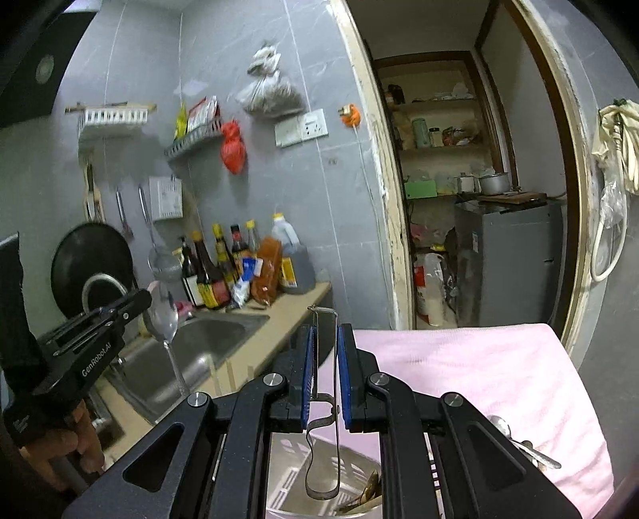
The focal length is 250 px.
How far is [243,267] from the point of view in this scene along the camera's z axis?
2.740 ft

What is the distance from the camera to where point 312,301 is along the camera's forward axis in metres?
0.70

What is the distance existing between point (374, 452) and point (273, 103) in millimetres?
818

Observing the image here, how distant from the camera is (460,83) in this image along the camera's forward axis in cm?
127.8

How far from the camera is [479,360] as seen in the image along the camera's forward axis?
0.33 meters

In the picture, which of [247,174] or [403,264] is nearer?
[403,264]

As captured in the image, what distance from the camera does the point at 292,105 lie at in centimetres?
61.5

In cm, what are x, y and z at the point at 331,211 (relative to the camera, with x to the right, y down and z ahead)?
(3.1, -17.7, 73.8)

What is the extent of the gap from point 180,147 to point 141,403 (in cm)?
83.5

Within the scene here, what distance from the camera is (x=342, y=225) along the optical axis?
741 mm

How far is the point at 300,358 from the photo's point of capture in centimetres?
9.3

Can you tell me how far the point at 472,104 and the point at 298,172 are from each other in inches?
68.61

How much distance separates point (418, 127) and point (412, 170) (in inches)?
14.57

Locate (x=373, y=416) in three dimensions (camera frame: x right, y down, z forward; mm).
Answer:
(16, 45, 64)

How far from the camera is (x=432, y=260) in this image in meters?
1.58

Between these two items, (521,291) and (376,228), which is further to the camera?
(521,291)

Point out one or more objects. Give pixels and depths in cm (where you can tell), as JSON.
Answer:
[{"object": "spoon", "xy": [540, 456]}, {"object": "pink cloth", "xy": [459, 367], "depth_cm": 33.1}, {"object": "white slotted utensil holder", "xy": [296, 485]}, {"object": "metal peeler", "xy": [324, 423]}]

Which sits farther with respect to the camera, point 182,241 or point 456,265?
point 456,265
